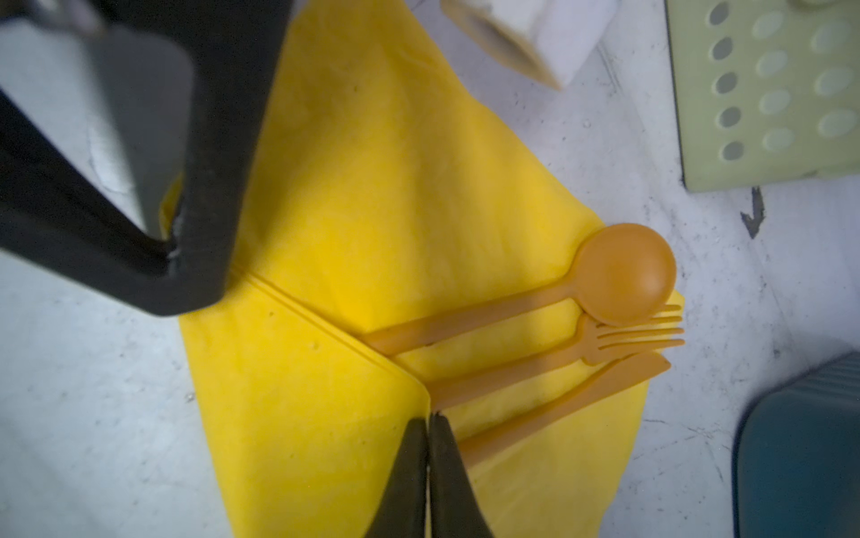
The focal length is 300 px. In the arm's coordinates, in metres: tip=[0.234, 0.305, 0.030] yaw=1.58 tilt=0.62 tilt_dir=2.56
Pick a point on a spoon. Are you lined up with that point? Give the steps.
Spoon: pixel (619, 279)
Where the gripper would land if lowered vertically: (411, 420)
Error right in the image ≈ 0.085 m
Error up in the image ≈ 0.044 m
Image right, in the arm's axes = (cos(yaw), sin(yaw)) = (cos(1.58), sin(1.58)) = (-0.009, 1.000)
Image up, in the arm's axes = (-sin(yaw), cos(yaw)) = (-1.000, -0.009)
Move = error right × image right + error up × image up = 0.085 × (-0.009, 1.000) + 0.044 × (-1.000, -0.009) = (-0.045, 0.085) m
Target = tip + move = (0.234, 0.305) + (-0.045, 0.085) = (0.189, 0.390) m
Length of the move = √((-0.045)² + 0.085²) = 0.096 m
Lined up (within 0.02 m)? 0.096 ≥ 0.02, so no
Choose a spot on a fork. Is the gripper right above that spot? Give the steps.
Fork: pixel (598, 344)
Where the gripper would land if lowered vertically: (411, 420)
Error right in the image ≈ 0.083 m
Error up in the image ≈ 0.017 m
Image right, in the arm's axes = (cos(yaw), sin(yaw)) = (cos(1.58), sin(1.58)) = (-0.009, 1.000)
Image up, in the arm's axes = (-sin(yaw), cos(yaw)) = (-1.000, -0.009)
Move = error right × image right + error up × image up = 0.083 × (-0.009, 1.000) + 0.017 × (-1.000, -0.009) = (-0.018, 0.083) m
Target = tip + move = (0.234, 0.305) + (-0.018, 0.083) = (0.216, 0.388) m
Length of the move = √((-0.018)² + 0.083²) = 0.085 m
Lined up (within 0.02 m)? 0.085 ≥ 0.02, so no
